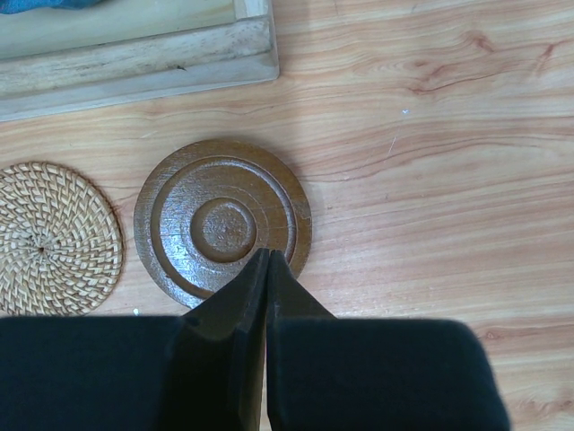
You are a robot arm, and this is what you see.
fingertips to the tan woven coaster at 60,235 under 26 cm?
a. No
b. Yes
b. Yes
